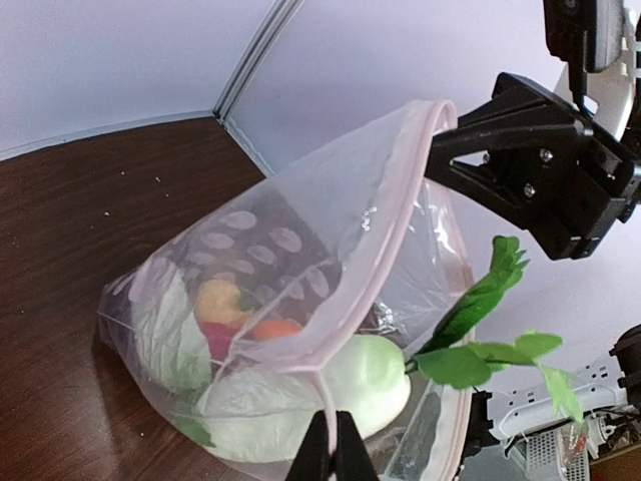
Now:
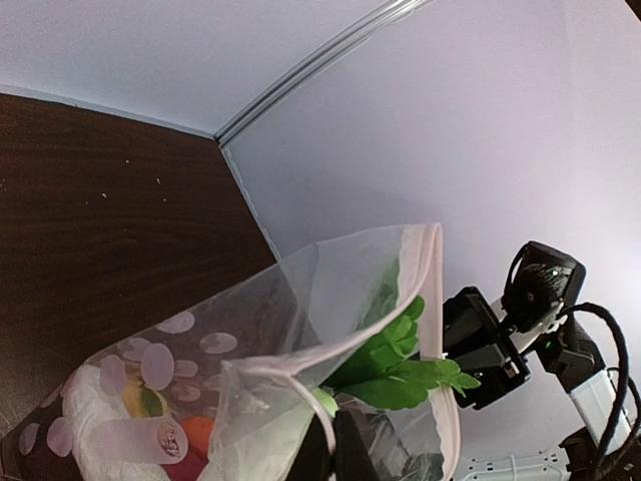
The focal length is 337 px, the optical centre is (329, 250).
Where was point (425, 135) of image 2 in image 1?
[416, 51]
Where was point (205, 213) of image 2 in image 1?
[213, 193]
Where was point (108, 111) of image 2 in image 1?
[96, 133]
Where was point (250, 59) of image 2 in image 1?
[214, 31]
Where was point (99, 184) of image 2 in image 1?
[100, 205]
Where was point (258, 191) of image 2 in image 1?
[270, 151]
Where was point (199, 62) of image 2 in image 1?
[163, 55]
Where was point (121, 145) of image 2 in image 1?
[115, 160]
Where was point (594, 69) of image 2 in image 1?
out of view
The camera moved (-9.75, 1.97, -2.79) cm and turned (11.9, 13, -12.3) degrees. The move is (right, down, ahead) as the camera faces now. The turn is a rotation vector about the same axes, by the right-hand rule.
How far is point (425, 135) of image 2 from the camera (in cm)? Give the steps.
Match in image 1: (416, 51)
Lens distortion: too large to triangulate
Depth: about 59.4 cm
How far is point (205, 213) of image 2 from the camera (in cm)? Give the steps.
Match in image 1: (213, 193)
Lens distortion: small
Without the rotation = (213, 193) rotated by (-11.9, -13, 12.3) degrees = (132, 227)
Disparity in x = 132 - 205 = -73 px
Pixels from centre = 132 - 329 = -197 px
Depth = (focal length * move right - pixels from centre * move ahead) / disparity = (337 * (-9.75) - (-197) * (-2.79)) / (-73) = (-3285.75 - 549.63) / (-73) = -3835.38 / (-73) = 52.5 cm
